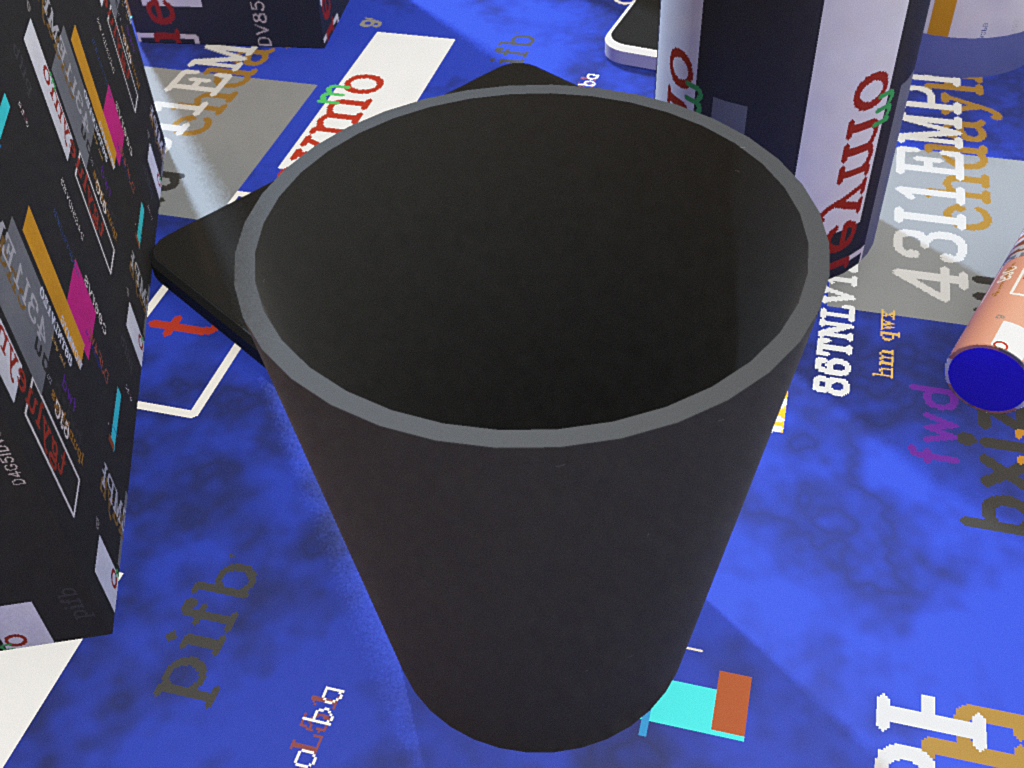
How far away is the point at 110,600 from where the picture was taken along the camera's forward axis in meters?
0.241

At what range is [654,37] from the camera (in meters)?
0.408

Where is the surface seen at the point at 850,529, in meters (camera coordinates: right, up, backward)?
(0.077, -0.033, -0.254)

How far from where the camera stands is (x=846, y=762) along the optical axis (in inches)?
8.44

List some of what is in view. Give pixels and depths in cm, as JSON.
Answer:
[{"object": "cup", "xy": [534, 325], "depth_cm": 22.8}]

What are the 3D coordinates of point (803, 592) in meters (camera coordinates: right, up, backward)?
(0.063, -0.045, -0.242)

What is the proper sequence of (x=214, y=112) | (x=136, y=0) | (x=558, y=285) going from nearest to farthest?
(x=558, y=285) → (x=214, y=112) → (x=136, y=0)

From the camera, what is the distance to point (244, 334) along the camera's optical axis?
0.298 meters

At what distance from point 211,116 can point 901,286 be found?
23.8cm

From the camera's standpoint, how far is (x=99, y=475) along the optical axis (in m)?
0.246

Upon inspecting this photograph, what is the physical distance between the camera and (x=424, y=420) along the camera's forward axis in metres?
0.142

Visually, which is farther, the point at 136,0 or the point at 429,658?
the point at 136,0

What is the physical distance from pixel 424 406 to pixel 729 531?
0.071 metres

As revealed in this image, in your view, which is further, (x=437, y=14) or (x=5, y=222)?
(x=437, y=14)

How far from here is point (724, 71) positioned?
269 mm

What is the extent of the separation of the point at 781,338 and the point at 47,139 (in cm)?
17.0

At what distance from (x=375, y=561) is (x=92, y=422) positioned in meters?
0.099

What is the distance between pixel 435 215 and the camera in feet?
0.685
